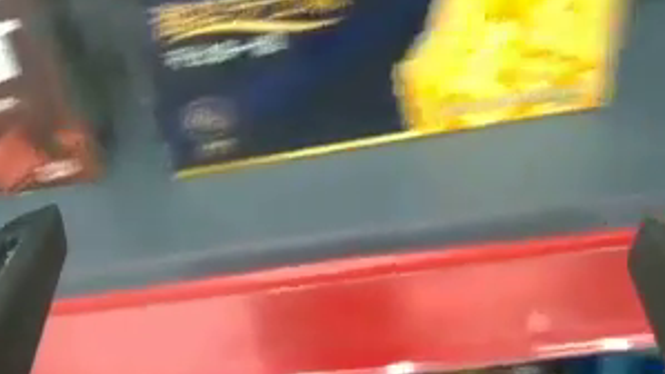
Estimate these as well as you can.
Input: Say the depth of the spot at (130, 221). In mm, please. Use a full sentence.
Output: In camera coordinates, the spot at (130, 221) has a depth of 262 mm.
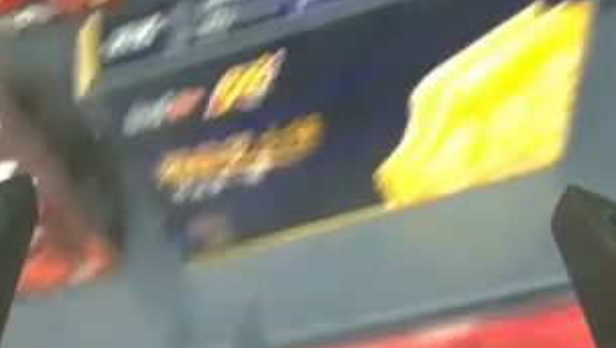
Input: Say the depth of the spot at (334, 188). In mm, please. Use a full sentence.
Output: In camera coordinates, the spot at (334, 188) has a depth of 270 mm.
